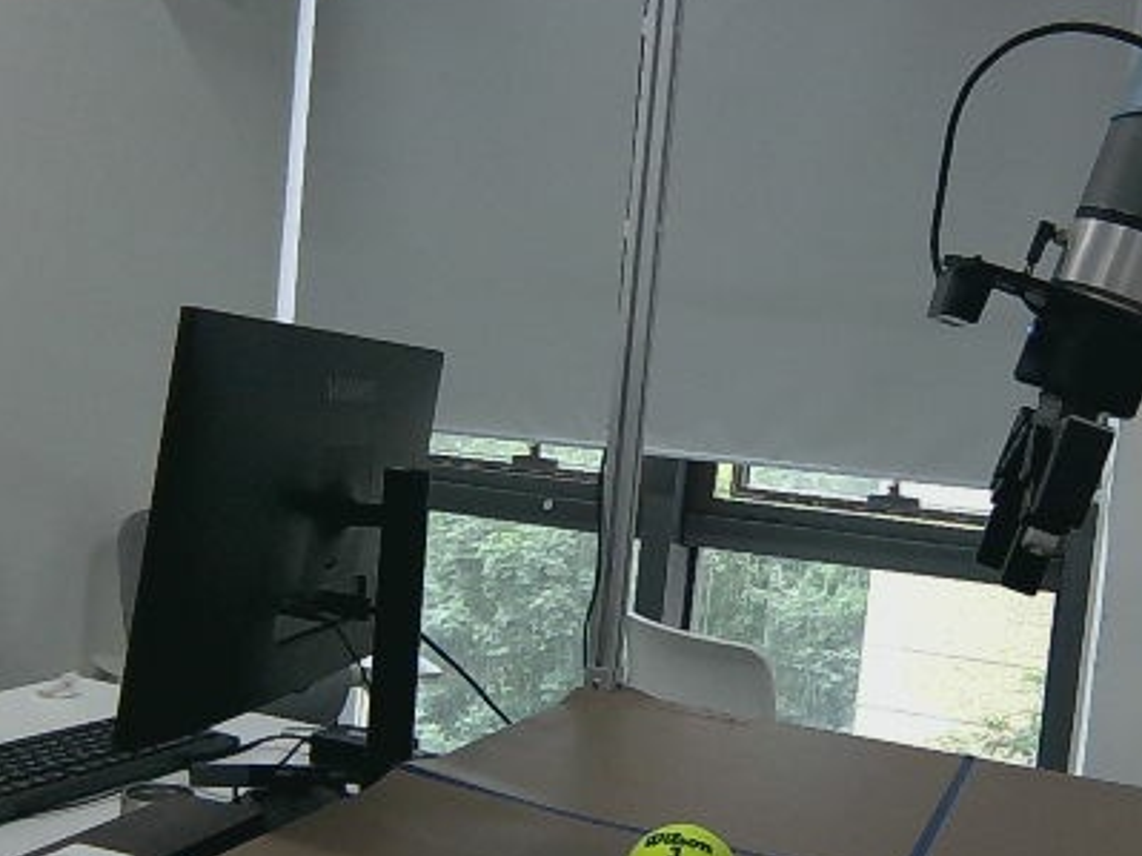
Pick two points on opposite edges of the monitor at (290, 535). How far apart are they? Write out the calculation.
Physical size ~ 31.7 cm
Endpoints: (268, 707), (318, 329)
Size in pixels = sqrt((318 - 268)**2 + (707 - 329)**2) = 381 px
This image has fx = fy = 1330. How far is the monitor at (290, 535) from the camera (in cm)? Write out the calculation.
Distance = focal length * physical size / size in pixels = 1330 * 31.7 / 381 = 110.7 cm
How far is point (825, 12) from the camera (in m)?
2.530
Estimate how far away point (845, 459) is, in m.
2.561
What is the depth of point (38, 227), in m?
2.246
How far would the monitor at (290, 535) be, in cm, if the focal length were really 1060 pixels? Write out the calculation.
Distance = focal length * physical size / size in pixels = 1060 * 31.7 / 381 = 88.2 cm
